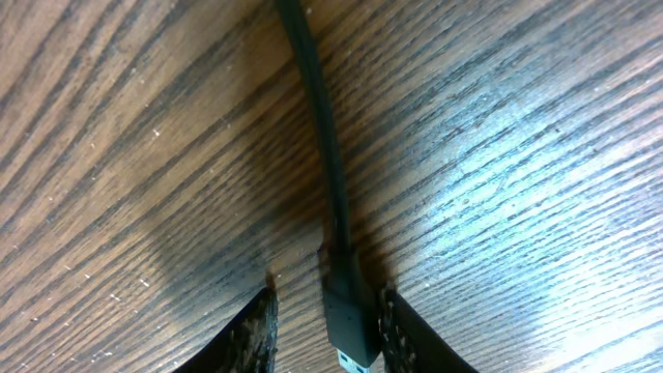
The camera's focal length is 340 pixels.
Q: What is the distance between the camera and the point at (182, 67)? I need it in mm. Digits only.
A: 65
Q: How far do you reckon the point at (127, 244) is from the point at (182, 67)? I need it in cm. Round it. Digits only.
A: 5
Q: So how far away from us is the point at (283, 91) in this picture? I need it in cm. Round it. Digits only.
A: 7
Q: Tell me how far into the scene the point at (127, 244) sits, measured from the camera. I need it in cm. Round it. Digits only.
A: 9
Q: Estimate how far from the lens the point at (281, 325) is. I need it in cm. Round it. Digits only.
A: 10
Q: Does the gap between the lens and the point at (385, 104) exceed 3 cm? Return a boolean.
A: True
